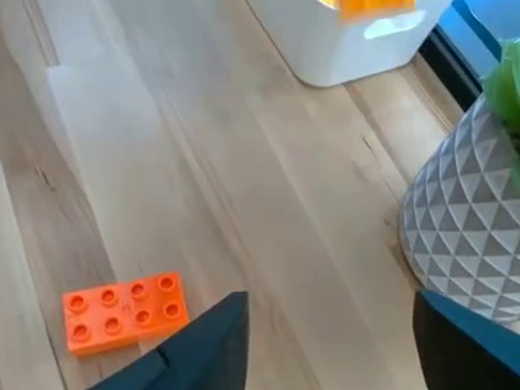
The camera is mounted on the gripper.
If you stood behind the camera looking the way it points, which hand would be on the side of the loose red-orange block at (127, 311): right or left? Left.
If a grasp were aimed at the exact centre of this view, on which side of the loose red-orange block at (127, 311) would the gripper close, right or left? Right.
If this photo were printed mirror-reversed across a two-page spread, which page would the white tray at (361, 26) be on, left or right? Left.
